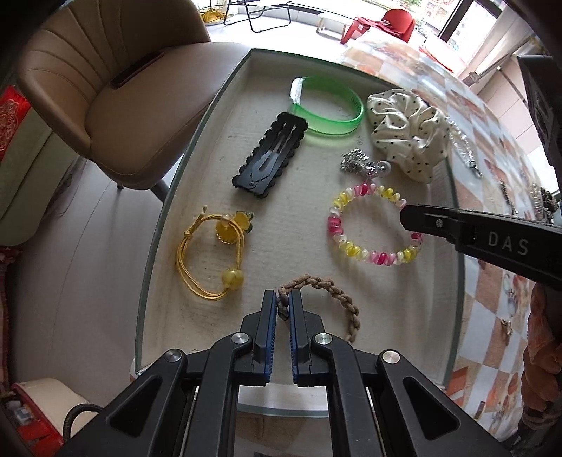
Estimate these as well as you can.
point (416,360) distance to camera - 13.6 cm
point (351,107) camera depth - 18.6 cm
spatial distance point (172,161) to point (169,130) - 5.8 cm
